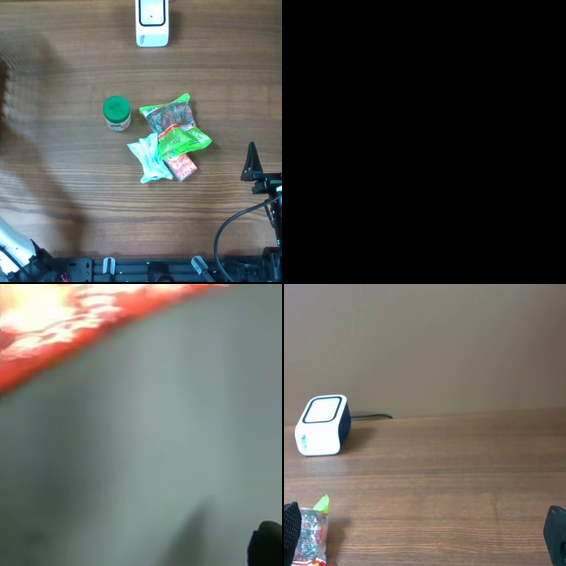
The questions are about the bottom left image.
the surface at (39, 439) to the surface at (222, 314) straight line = 5.8 centimeters
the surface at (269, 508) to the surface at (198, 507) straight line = 2.2 centimeters
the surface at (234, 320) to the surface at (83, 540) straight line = 7.2 centimeters
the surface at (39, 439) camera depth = 10.8 centimeters
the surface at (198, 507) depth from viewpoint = 12.8 centimeters
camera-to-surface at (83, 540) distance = 11.9 centimeters
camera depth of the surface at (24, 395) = 10.3 centimeters
